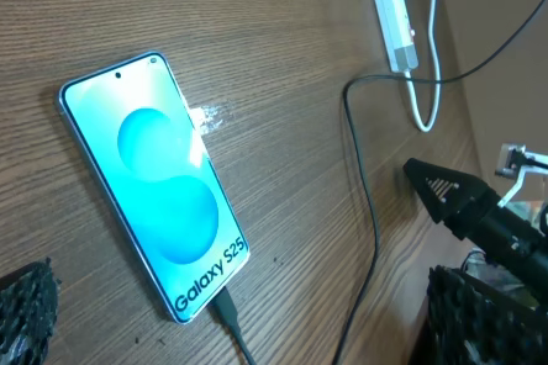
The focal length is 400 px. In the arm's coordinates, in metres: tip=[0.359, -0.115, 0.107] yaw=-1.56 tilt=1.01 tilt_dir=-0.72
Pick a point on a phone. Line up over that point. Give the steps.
Phone: at (124, 106)
Where the gripper would land: (42, 261)
Gap right in the image ≈ 0.029 m
Gap up in the image ≈ 0.079 m
Image right, in the arm's axes = (cos(yaw), sin(yaw)) = (cos(-1.56), sin(-1.56)) = (0.011, -1.000)
Image up, in the arm's axes = (-sin(yaw), cos(yaw)) = (1.000, 0.011)
Move = gap right × image right + gap up × image up = 0.029 × (0.011, -1.000) + 0.079 × (1.000, 0.011) = (0.079, -0.028) m
Target = tip + move = (0.359, -0.115) + (0.079, -0.028) = (0.438, -0.143) m
Distance to move = √(0.079² + (-0.028)²) = 0.084 m
Lined up before the move (within 0.02 m)? 0.084 ≥ 0.02, so no
